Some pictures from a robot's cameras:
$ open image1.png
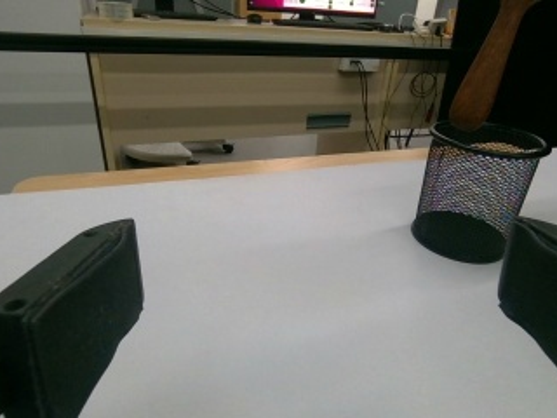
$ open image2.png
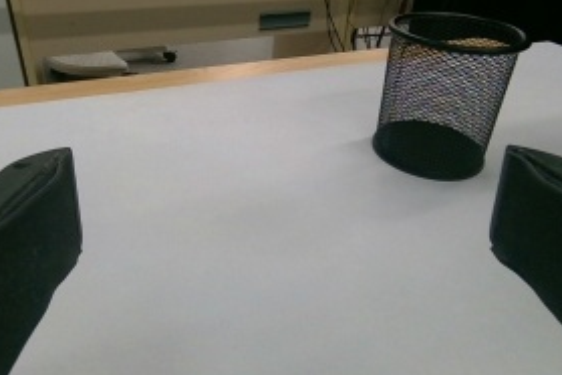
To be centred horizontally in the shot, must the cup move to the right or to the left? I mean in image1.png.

left

